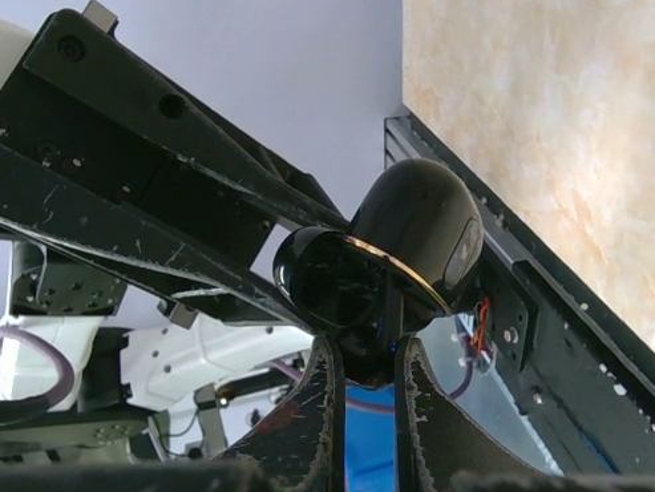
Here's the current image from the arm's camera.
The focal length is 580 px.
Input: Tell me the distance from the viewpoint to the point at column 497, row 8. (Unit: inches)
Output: Approximately 16.5in.
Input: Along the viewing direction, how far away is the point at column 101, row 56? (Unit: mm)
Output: It's about 184mm away.
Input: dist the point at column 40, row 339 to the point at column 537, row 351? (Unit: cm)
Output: About 34.8cm.
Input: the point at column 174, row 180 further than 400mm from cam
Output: no
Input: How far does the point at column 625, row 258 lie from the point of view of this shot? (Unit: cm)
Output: That's 31.4cm.
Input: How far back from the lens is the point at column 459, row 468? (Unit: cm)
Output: Roughly 7.0cm from the viewpoint.
